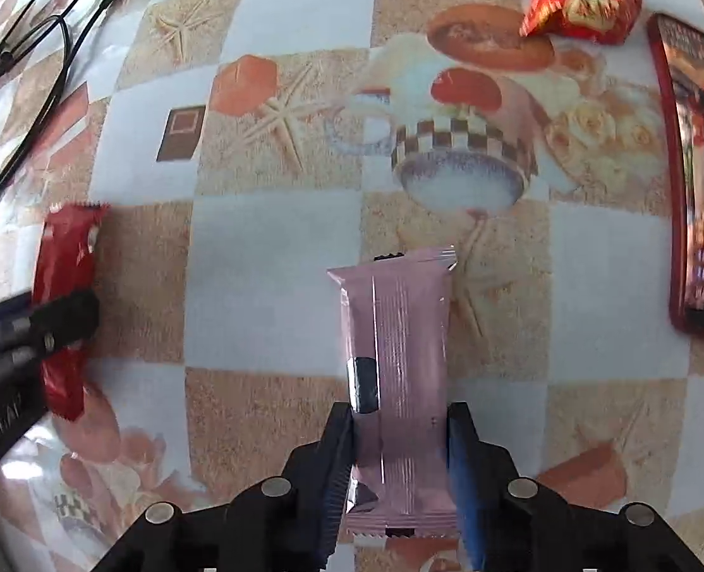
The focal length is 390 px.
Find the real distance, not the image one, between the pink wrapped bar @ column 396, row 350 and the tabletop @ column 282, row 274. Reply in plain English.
Approximately 0.059 metres.
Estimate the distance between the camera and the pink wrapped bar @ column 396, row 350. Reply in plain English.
Roughly 0.115 metres.
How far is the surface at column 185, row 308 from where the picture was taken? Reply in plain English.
I'd estimate 0.156 metres.
